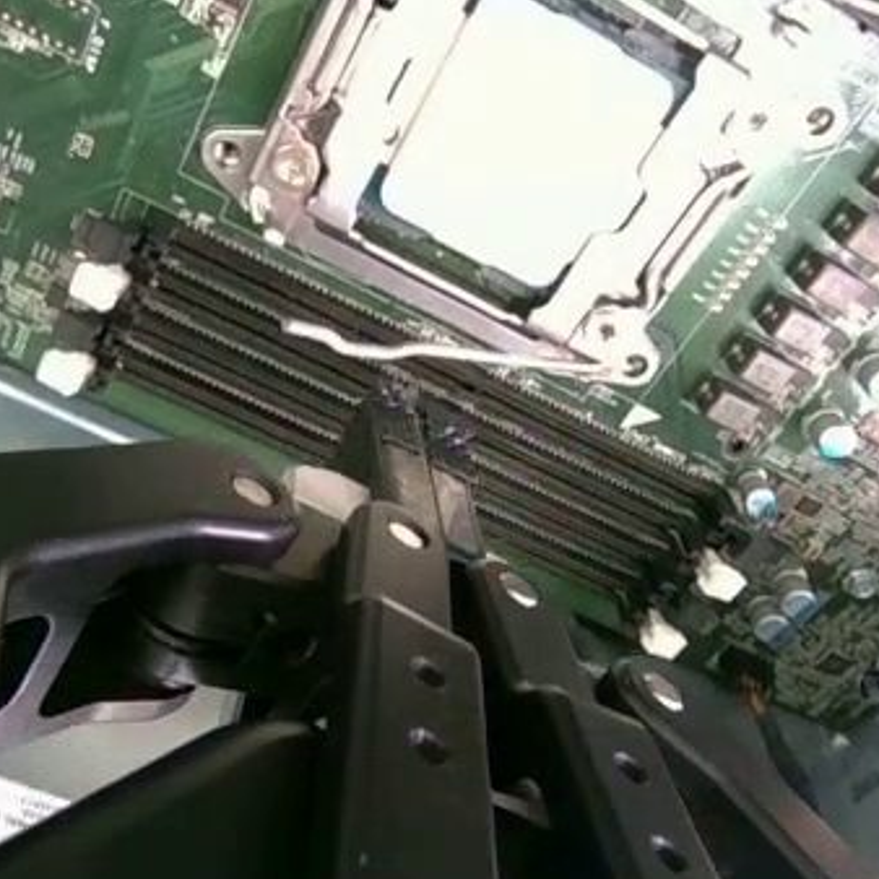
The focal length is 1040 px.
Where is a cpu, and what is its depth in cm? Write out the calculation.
Pixel: (529, 139)
Edges: (469, 256), (592, 32)
Size in the image = sqrt((592 - 469)^2 + (256 - 32)^2) = 256 px
Real size: about 4.3 cm
Distance = focal length * real size / size in the image = 1040 * 4.3 / 256 = 17.5 cm
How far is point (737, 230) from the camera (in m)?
0.199
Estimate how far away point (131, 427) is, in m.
0.228
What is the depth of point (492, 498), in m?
0.235
